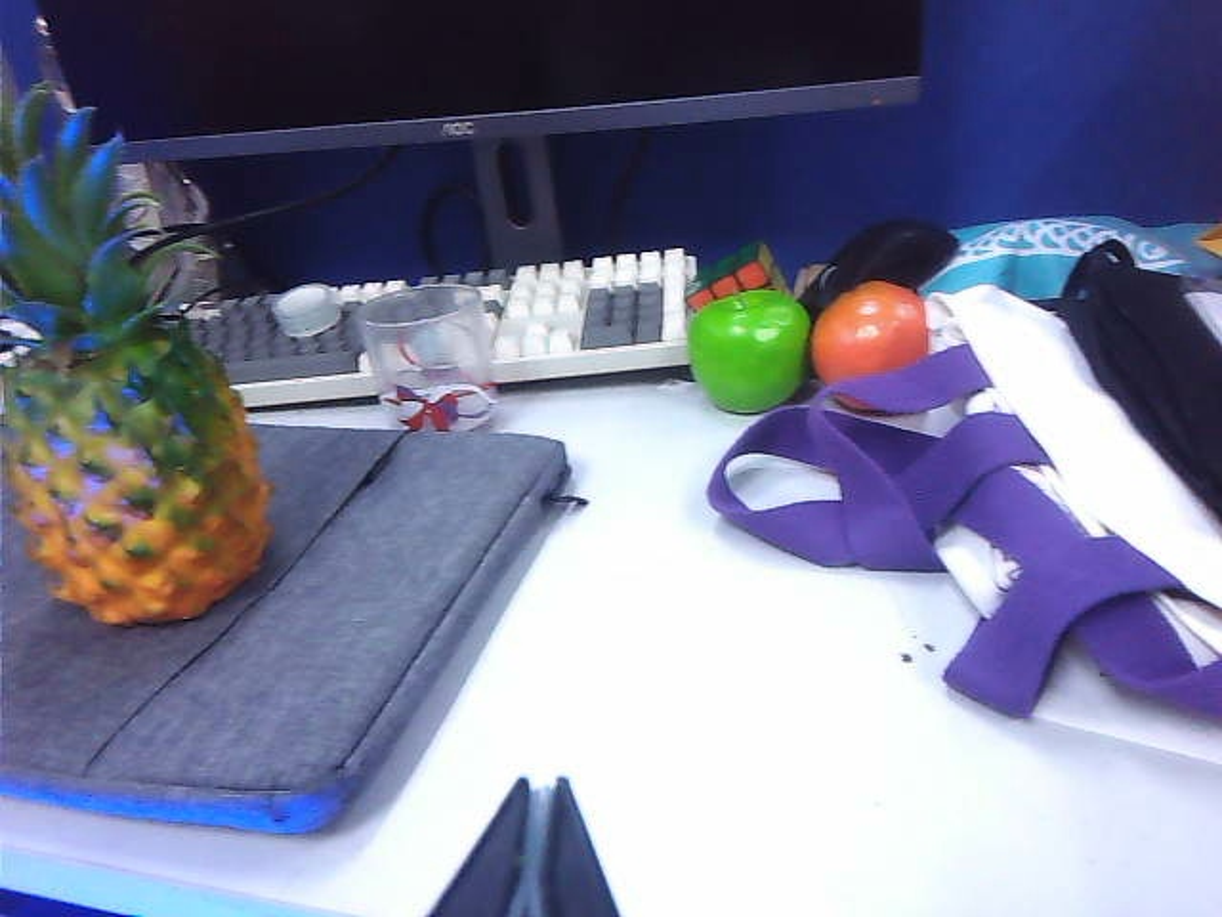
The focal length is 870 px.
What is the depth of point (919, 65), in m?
0.534
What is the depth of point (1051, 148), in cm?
65.7
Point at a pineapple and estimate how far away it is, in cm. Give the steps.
Location: (142, 491)
Endpoints: (19, 101), (178, 618)
Size in pixels = √((178 − 19)² + (618 − 101)²) = 541 px
Real size ≈ 21.1 cm
Distance from the camera = focal length × real size / size in pixels = 870 × 21.1 / 541 = 33.9 cm
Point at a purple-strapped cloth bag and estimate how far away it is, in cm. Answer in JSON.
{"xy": [909, 486], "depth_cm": 40.2}
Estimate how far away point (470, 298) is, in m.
0.566
